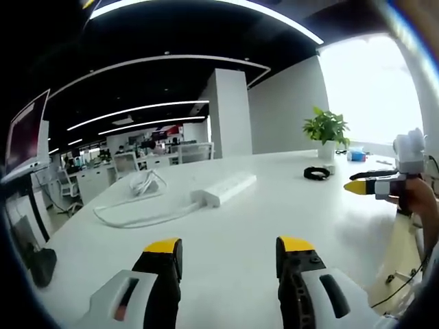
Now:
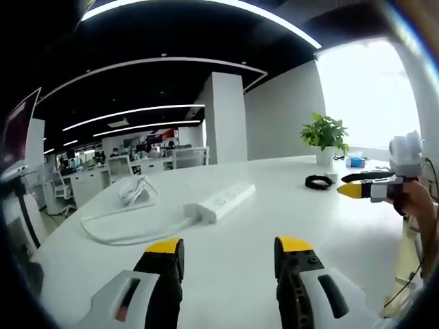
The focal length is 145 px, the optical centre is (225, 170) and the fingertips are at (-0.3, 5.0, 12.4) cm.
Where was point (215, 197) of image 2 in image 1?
[219, 185]
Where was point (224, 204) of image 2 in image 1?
[227, 191]
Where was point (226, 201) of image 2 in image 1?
[229, 188]
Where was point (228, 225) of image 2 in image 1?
[231, 210]
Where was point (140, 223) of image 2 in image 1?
[151, 209]
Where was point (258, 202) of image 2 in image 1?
[260, 191]
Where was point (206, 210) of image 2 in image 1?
[211, 195]
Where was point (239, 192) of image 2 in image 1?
[241, 181]
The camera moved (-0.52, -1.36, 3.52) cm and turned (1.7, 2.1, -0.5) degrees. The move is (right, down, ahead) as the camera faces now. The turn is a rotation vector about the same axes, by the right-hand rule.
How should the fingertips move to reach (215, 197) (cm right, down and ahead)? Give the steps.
Same point in image 1: (219, 185)
Lens distortion: small
With the camera's turn undone = (219, 185) rotated by (-1.7, -2.1, 0.5) degrees = (213, 189)
Disparity in y = 189 - 197 = -8 px, too small to triangulate
Depth ≈ 30.1 cm
Right of the camera ≈ -2.2 cm
Down from the camera ≈ 5.7 cm
From the fingertips = (right, down, depth) - fingertips = (-2.2, 5.7, 30.1) - (-0.3, 5.0, 12.4) = (-1.9, 0.7, 17.7) cm
Between the fingers? no
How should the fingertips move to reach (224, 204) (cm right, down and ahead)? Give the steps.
Same point in image 1: (227, 191)
Lens distortion: small
With the camera's turn undone = (227, 191) rotated by (-1.7, -2.1, 0.5) degrees = (221, 195)
Disparity in y = 195 - 204 = -9 px, too small to triangulate
Depth ≈ 29.1 cm
Right of the camera = (x - centre x) × depth / focal length = (224 - 225) × 29.1 / 145 = -0.2 cm
Down from the camera = (y - centre y) × depth / focal length = (204 - 170) × 29.1 / 145 = 6.8 cm
From the fingertips = (right, down, depth) - fingertips = (-0.2, 6.8, 29.1) - (-0.3, 5.0, 12.4) = (0.1, 1.8, 16.7) cm
Between the fingers? no
